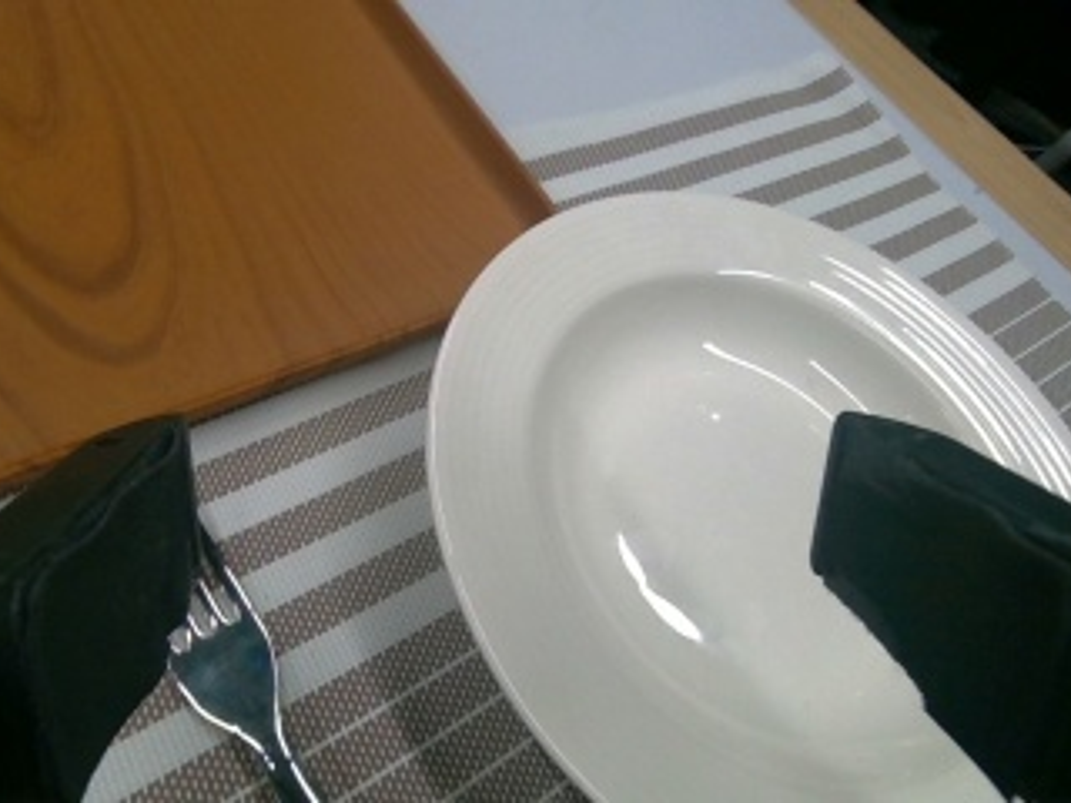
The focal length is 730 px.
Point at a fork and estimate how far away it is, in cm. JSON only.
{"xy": [222, 664], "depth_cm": 17.4}
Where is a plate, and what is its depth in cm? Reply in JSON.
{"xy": [671, 332], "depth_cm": 24.2}
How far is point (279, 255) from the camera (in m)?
0.238
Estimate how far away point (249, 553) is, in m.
0.190
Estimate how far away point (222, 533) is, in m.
0.191
